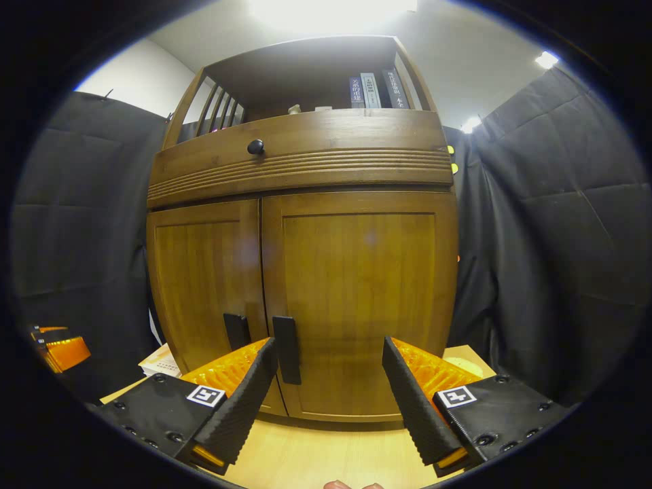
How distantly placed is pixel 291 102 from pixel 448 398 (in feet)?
3.035

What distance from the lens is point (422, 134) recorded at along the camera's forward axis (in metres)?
0.267

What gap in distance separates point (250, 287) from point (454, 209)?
12.67 inches

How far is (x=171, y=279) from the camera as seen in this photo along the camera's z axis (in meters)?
0.336

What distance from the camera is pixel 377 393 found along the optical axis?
0.289 meters

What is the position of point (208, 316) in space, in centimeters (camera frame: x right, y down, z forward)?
(-21.0, 14.3, 32.9)

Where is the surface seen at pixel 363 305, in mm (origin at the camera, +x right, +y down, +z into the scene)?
(51, 94, 284)

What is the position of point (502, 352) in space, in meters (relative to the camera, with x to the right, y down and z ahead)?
(0.796, 0.547, 0.617)

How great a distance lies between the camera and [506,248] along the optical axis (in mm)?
718

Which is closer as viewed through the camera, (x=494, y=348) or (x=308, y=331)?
(x=308, y=331)

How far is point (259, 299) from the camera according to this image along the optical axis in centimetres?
31.3

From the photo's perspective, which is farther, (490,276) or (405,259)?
(490,276)

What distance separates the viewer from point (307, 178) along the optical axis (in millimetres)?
291

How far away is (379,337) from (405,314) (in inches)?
2.12

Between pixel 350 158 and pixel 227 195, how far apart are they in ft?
0.653

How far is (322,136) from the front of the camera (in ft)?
0.942

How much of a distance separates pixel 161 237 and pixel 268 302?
10.20 inches

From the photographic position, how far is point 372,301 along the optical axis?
0.924 feet

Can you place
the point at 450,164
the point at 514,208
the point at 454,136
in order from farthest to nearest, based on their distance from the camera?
the point at 454,136 > the point at 514,208 > the point at 450,164

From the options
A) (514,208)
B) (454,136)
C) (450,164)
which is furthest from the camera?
(454,136)

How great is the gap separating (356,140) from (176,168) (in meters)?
0.335

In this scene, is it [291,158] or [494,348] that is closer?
[291,158]

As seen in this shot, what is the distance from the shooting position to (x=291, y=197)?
29.6cm
